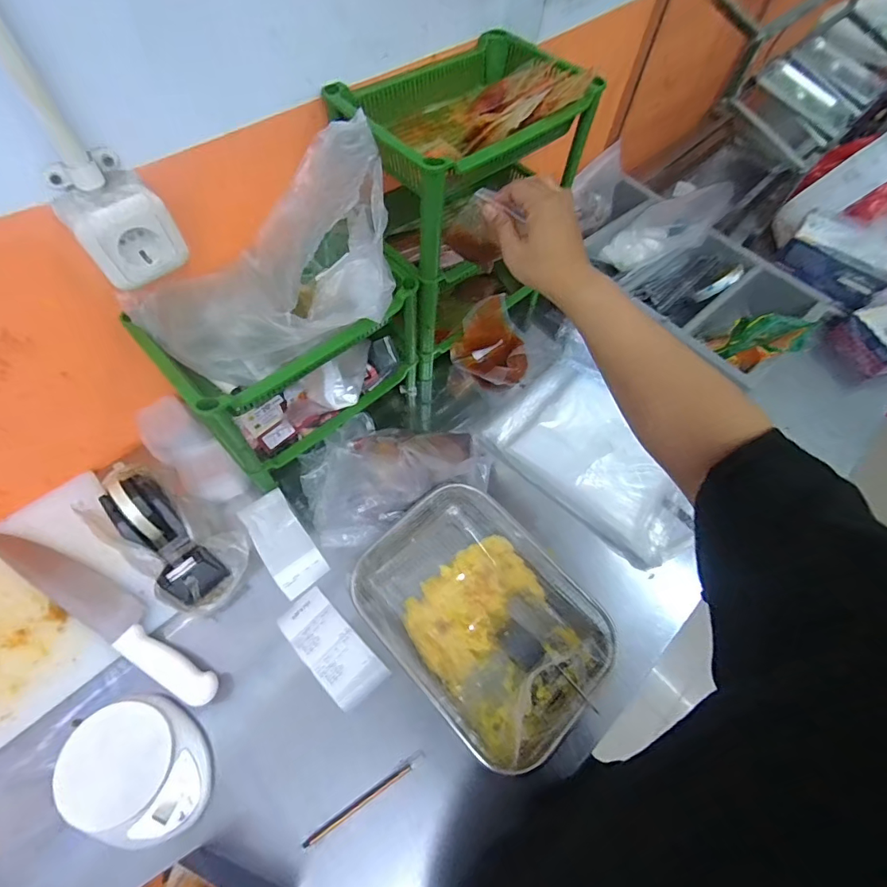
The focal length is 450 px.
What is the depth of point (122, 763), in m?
0.452
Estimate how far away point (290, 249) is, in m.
0.404
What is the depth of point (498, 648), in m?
0.518
